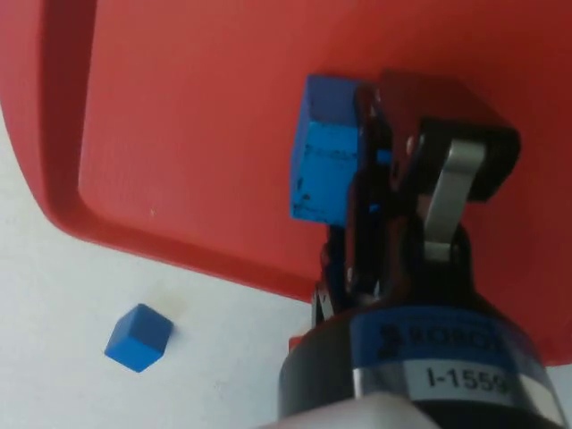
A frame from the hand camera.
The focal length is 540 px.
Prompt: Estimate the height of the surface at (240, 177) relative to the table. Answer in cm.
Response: approximately 0.0 centimetres

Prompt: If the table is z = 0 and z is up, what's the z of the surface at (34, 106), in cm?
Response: approximately 2.6 centimetres

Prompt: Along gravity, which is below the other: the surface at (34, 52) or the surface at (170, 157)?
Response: the surface at (170, 157)

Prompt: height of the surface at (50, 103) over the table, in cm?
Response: approximately 2.1 centimetres

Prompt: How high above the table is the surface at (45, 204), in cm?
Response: approximately 2.0 centimetres

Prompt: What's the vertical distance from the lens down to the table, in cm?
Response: approximately 26.5 centimetres

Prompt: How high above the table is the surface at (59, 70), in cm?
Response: approximately 1.8 centimetres

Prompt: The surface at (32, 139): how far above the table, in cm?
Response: approximately 2.5 centimetres

